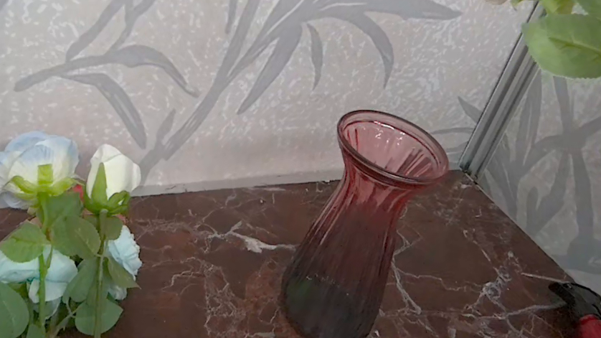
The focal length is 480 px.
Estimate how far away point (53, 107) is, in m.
0.569
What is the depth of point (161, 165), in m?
0.664
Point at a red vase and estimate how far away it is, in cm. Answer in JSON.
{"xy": [370, 187], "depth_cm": 41.0}
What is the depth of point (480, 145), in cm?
86.3
